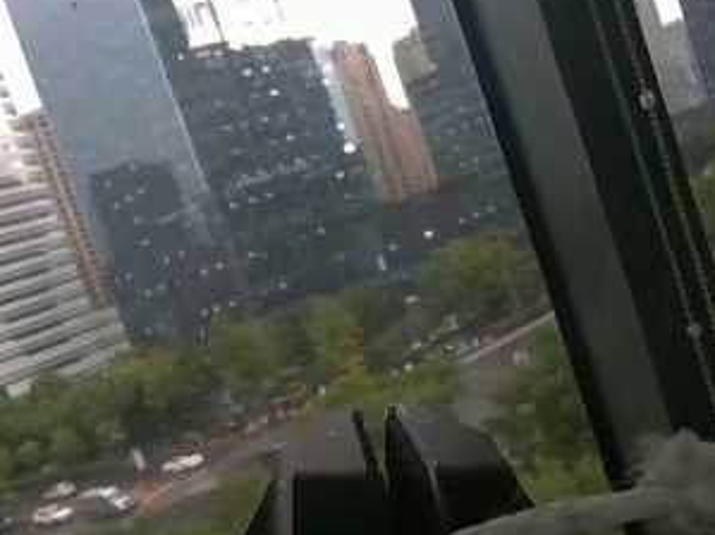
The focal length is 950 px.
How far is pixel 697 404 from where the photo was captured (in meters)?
0.86

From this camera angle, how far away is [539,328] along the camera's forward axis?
1.00m

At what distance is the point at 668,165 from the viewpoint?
33.29 inches

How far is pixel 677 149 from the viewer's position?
85.7cm

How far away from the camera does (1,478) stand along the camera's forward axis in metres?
0.91

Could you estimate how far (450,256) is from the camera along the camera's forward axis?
0.98 m

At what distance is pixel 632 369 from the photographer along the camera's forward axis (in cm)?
90.4

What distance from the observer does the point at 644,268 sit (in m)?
0.86

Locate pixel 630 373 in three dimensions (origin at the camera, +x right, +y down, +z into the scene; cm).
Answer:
(25.8, 10.3, 91.1)

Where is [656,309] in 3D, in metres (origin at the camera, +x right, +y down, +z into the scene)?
(0.265, 0.039, 0.859)

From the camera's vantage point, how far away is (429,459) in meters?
0.08
